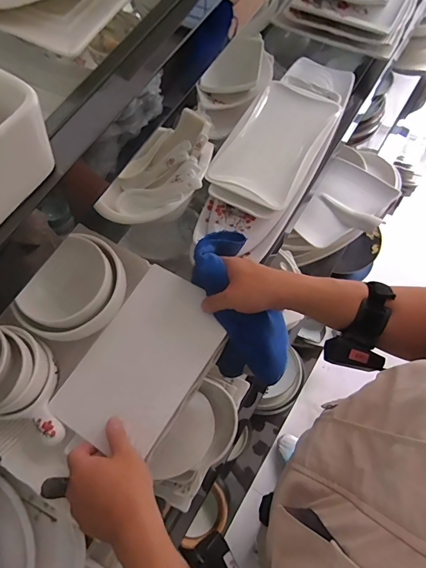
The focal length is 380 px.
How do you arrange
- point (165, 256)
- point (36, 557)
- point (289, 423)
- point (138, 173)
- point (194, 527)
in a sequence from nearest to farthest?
point (36, 557) → point (138, 173) → point (165, 256) → point (194, 527) → point (289, 423)

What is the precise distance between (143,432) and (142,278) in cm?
21.8

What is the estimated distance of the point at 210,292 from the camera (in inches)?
20.17

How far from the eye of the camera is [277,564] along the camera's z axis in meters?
0.313

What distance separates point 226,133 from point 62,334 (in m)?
0.476

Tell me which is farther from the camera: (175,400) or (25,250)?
(25,250)

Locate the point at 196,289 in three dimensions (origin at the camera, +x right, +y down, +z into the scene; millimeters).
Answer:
(-22, 9, 536)

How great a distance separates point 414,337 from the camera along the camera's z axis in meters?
0.448

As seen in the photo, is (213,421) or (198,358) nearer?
(198,358)

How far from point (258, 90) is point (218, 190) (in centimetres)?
24.5

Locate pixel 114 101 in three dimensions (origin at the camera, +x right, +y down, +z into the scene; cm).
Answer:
(-41.8, -78.0, 169.7)

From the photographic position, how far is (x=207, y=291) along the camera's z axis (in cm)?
51.8

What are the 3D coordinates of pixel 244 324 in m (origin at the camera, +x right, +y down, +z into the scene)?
(0.042, 0.053, 0.491)

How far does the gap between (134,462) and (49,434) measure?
0.422ft

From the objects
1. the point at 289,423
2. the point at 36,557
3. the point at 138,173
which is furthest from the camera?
the point at 289,423

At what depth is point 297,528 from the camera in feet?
0.960

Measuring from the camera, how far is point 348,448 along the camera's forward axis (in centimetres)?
32.7

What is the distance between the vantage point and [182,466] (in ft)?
2.412

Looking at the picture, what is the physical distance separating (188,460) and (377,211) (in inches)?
27.69

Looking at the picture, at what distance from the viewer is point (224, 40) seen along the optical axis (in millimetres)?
1963

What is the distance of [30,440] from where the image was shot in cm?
51.6

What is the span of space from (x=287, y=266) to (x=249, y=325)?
13.21 inches
